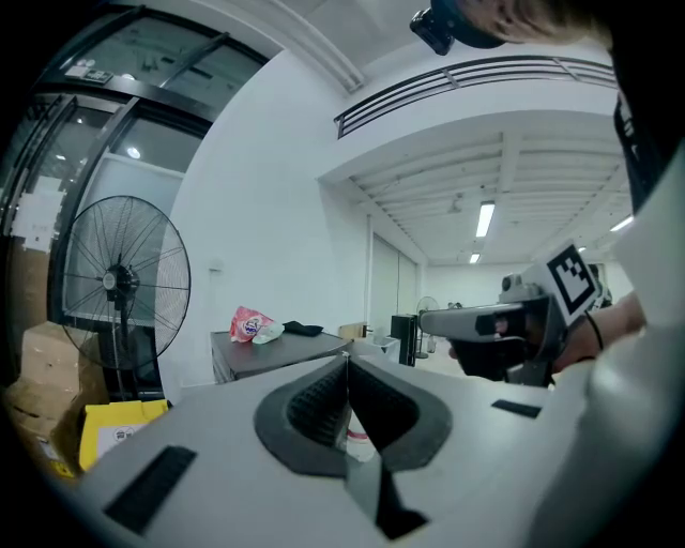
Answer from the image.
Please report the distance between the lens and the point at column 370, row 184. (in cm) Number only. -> 224.6
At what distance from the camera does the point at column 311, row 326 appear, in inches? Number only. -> 40.5
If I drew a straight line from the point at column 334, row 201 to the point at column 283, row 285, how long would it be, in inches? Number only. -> 50.8
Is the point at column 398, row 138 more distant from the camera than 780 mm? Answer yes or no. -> yes
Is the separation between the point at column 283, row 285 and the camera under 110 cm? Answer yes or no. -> no
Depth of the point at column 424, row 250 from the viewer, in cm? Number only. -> 476.5
